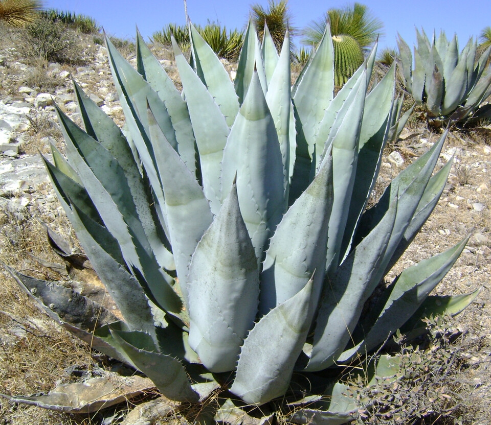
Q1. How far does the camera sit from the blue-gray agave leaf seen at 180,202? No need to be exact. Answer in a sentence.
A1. The blue-gray agave leaf seen at 180,202 lies at roughly 1.8 m from the camera.

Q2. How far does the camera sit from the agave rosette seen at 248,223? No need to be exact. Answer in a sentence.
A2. The agave rosette seen at 248,223 lies at roughly 1.9 m from the camera.

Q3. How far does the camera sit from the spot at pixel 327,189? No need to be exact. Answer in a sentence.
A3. The spot at pixel 327,189 lies at roughly 1.7 m from the camera.

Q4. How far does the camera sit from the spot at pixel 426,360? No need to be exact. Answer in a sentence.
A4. The spot at pixel 426,360 lies at roughly 2.1 m from the camera.

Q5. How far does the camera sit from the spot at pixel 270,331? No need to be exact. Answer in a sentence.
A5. The spot at pixel 270,331 lies at roughly 1.8 m from the camera.

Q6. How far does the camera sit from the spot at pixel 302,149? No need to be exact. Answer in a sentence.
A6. The spot at pixel 302,149 lies at roughly 2.2 m from the camera.

